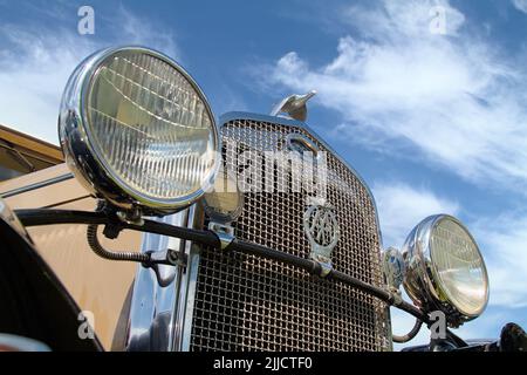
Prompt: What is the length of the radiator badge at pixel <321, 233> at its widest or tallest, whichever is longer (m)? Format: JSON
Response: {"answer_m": 0.12}

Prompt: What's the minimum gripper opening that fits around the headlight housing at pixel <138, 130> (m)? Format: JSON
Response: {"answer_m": 0.25}

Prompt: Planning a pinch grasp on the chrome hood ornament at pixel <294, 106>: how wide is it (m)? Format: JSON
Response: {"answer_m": 0.05}

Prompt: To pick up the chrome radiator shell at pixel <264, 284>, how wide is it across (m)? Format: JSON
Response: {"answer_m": 0.45}

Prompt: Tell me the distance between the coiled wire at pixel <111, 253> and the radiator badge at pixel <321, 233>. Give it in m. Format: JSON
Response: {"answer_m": 0.42}

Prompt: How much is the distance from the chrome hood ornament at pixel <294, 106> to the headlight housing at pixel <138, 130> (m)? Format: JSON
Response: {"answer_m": 0.61}

